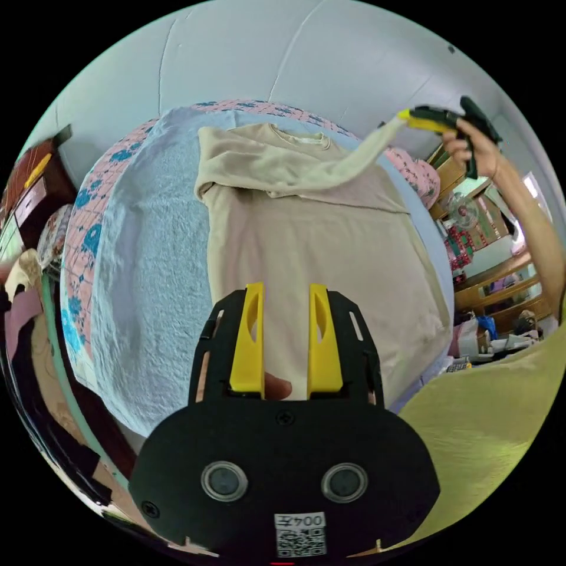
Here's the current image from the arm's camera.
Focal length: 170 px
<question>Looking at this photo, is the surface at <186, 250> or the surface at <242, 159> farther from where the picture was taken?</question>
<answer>The surface at <242, 159>.</answer>
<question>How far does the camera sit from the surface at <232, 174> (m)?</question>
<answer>0.279 metres.</answer>
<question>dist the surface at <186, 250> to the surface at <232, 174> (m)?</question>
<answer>0.178 metres.</answer>
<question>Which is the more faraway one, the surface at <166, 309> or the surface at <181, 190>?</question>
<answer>The surface at <181, 190>.</answer>
